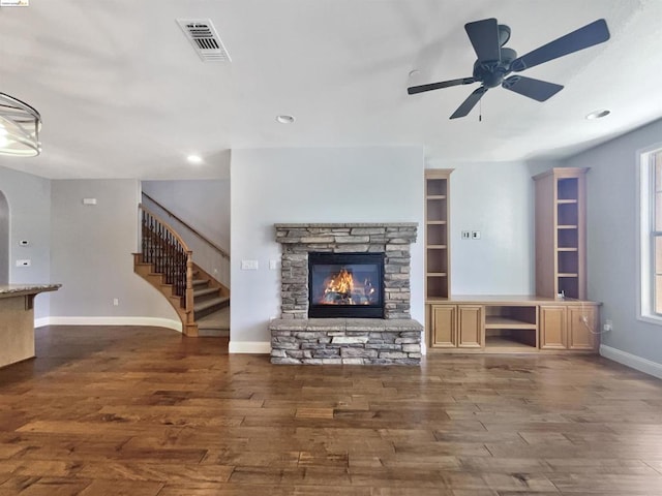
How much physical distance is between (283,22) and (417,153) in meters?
2.45

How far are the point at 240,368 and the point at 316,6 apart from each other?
3410 mm

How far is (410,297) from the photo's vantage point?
3.79 m

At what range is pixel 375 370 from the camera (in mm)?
3355

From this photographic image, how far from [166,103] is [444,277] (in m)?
3.95

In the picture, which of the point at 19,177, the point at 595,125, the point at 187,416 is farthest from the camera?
the point at 19,177

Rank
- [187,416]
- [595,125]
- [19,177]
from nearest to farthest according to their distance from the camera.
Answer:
[187,416] < [595,125] < [19,177]

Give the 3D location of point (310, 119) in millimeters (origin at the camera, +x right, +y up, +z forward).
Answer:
(-211, 1350, 3086)

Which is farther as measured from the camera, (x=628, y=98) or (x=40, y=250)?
(x=40, y=250)

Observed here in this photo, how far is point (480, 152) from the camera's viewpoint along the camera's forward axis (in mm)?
4129

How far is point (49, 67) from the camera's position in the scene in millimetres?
2211

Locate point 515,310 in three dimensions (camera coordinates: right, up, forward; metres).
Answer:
(2.72, -0.92, 4.34)

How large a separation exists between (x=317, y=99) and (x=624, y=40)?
2213 millimetres

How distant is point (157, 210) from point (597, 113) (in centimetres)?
761

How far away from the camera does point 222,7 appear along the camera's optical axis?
171cm

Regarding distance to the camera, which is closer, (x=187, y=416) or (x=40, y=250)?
(x=187, y=416)

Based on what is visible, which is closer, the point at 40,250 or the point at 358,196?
the point at 358,196

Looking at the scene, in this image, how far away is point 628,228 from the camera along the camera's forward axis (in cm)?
349

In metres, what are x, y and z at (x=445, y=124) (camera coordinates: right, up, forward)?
(1.24, 1.35, 3.21)

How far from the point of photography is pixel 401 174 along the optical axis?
12.6 ft

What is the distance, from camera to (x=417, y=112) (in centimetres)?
292

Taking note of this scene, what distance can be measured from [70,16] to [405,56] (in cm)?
211

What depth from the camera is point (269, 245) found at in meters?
3.89
